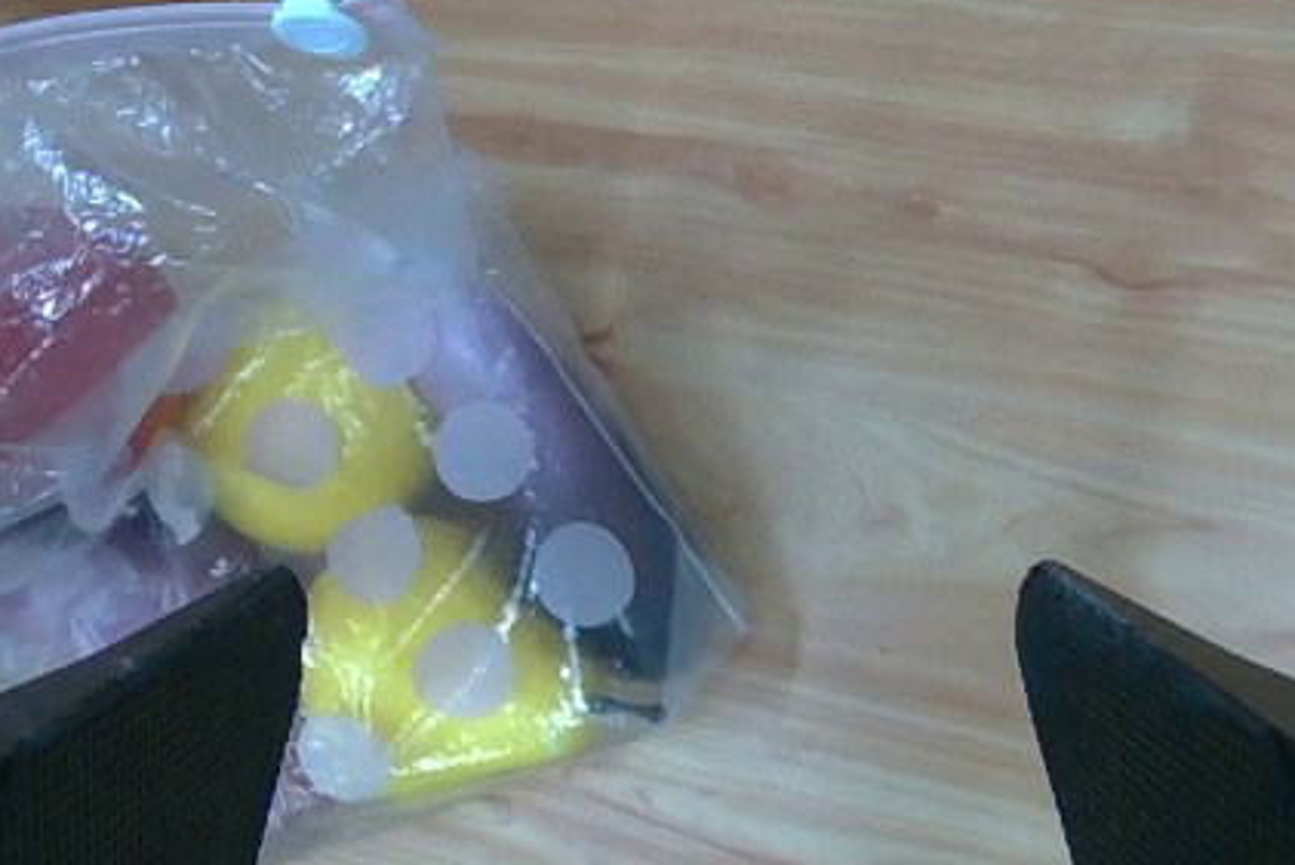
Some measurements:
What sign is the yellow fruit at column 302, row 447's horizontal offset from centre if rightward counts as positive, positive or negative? negative
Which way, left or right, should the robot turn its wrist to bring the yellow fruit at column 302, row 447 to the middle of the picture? left
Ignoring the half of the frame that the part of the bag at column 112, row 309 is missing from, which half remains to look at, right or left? left
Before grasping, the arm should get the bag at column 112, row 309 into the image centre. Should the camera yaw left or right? left
